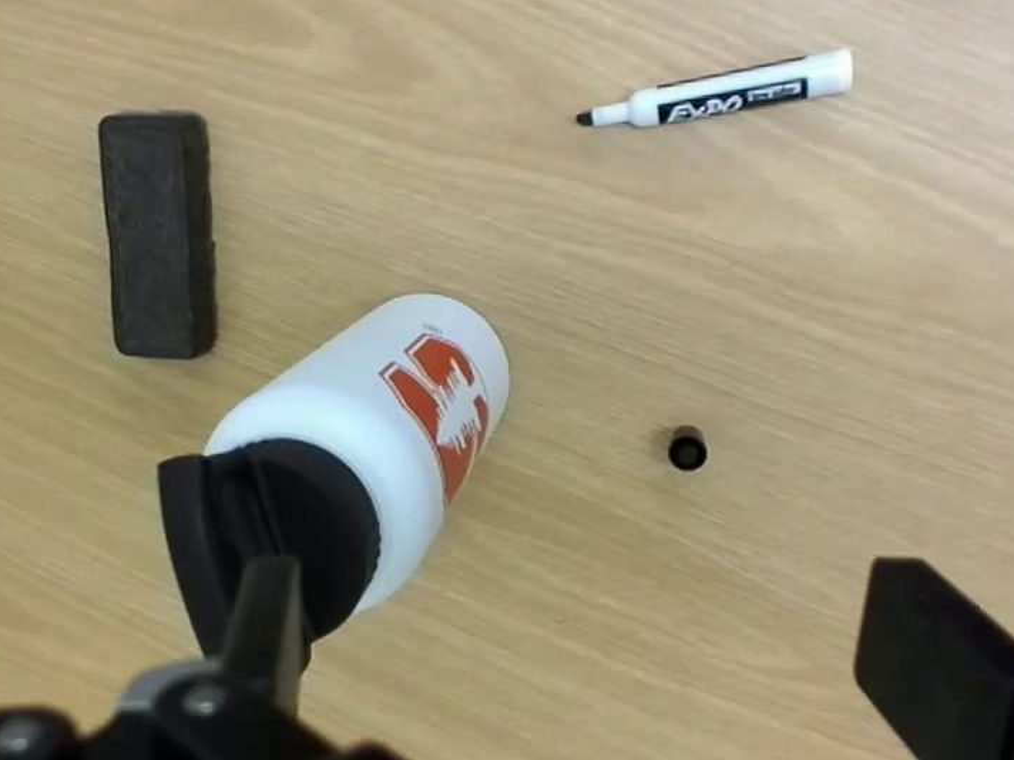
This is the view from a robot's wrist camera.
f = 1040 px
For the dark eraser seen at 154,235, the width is 5.5 centimeters.
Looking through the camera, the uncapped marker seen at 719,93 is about 46.3 centimeters away.
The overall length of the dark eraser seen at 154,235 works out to 12.6 centimeters.
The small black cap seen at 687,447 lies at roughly 51.5 centimeters from the camera.
